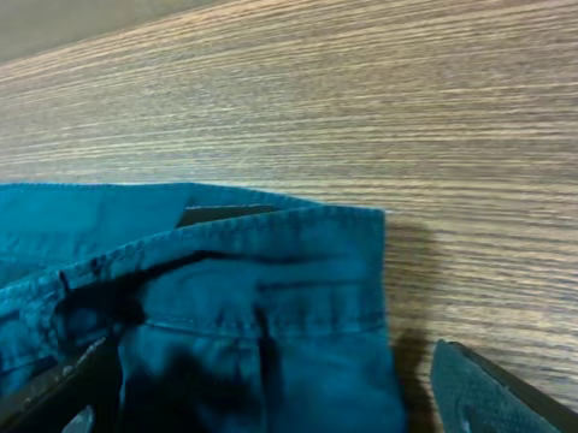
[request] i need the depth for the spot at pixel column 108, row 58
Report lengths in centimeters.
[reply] 21.1
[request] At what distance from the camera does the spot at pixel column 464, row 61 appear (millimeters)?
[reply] 129
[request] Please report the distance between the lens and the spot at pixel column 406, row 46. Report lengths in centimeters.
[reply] 14.0
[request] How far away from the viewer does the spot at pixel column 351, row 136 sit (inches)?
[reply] 5.4
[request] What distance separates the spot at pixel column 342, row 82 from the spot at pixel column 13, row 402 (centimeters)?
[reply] 13.2
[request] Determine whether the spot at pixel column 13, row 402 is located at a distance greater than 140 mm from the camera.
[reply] No.
